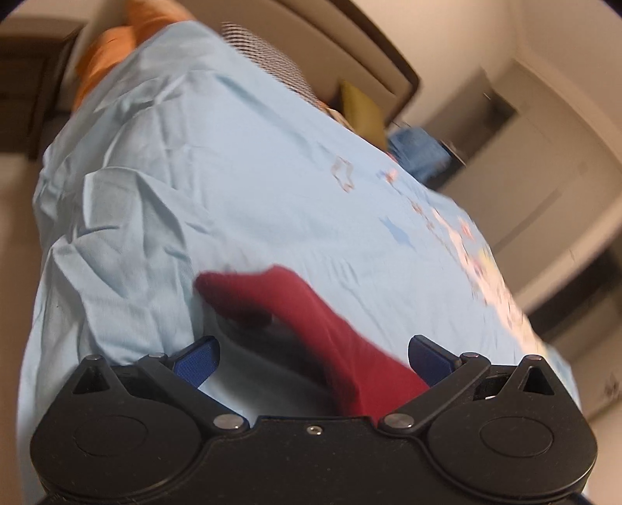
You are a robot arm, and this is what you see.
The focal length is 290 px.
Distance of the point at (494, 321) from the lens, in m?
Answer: 0.790 m.
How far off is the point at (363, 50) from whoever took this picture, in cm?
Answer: 132.4 cm.
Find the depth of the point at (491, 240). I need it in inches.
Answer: 98.7 in.
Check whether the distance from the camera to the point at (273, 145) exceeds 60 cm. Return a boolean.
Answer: False
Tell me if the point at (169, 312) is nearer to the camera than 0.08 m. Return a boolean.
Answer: False
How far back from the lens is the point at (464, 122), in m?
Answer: 2.695 m.
